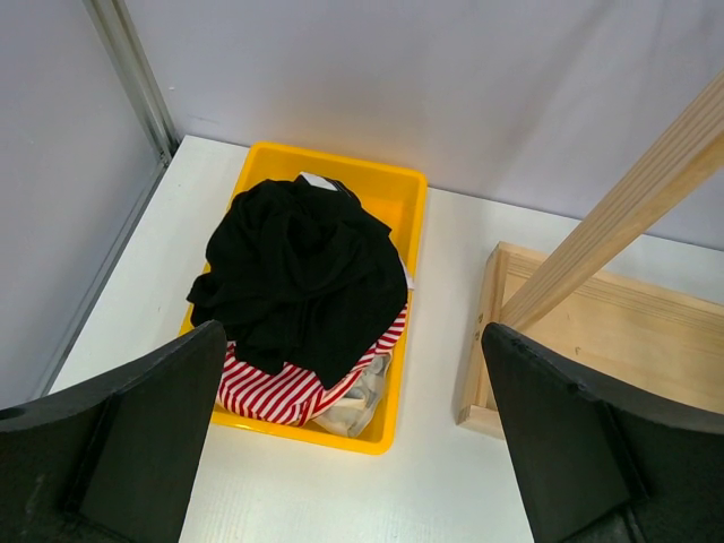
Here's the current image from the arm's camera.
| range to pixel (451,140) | 58.5 cm |
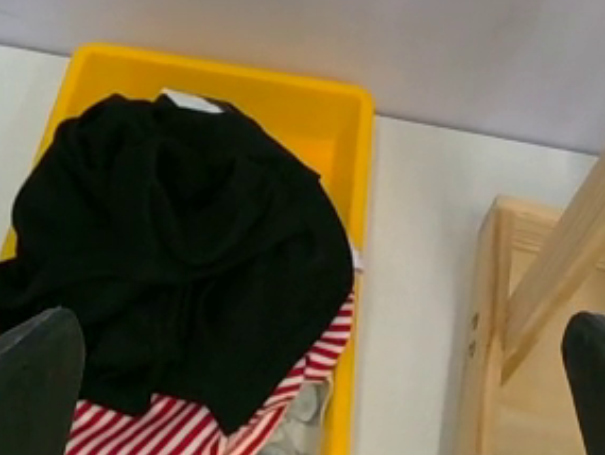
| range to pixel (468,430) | 56.6 cm |
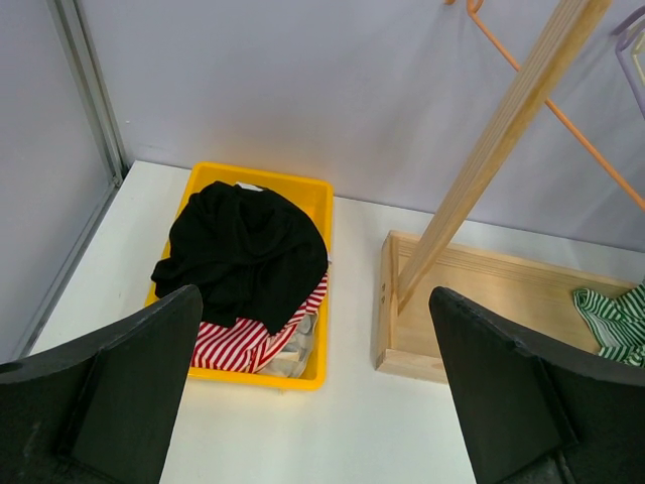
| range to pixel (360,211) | 77.3 cm |
